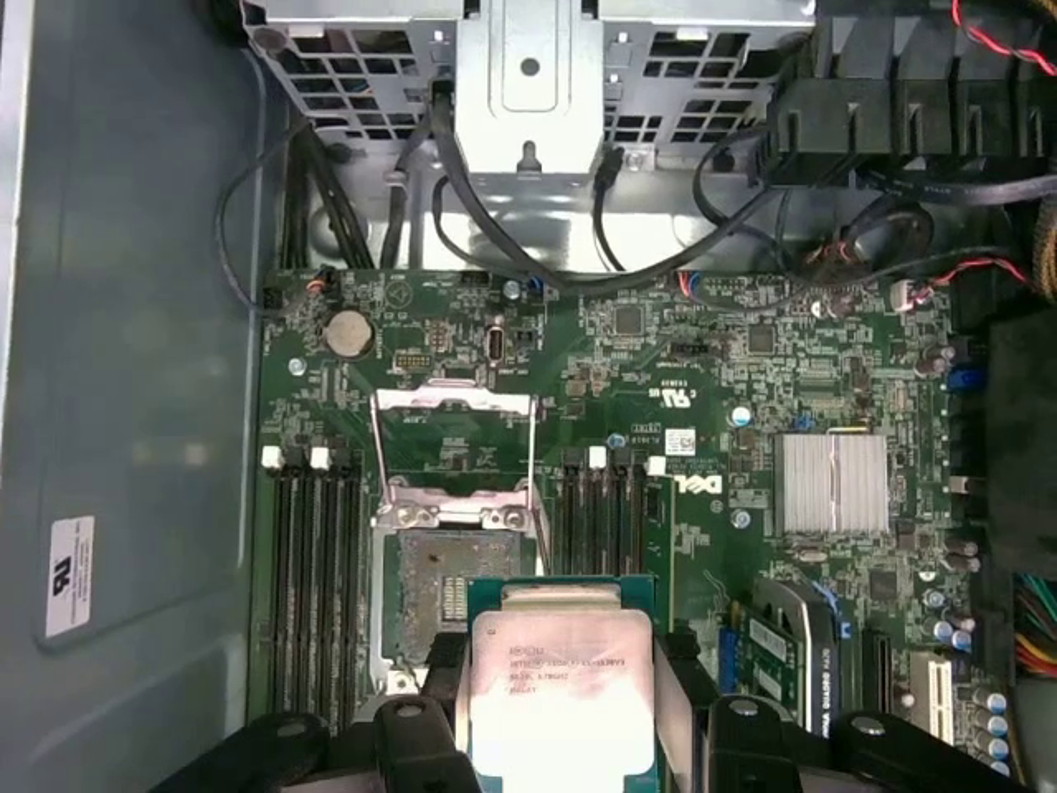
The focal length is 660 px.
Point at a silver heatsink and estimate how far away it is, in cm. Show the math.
Pixel: (831, 478)
Edges: (777, 484), (887, 484)
Size in pixels = 887 - 777 = 110 px
True size: about 4.6 cm
Depth = focal length * true size / size in pixels = 660 * 4.6 / 110 = 27.6 cm
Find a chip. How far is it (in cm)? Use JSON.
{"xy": [630, 314], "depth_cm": 28.9}
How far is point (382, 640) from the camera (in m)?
0.28
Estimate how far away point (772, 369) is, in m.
0.29
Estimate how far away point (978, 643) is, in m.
0.27
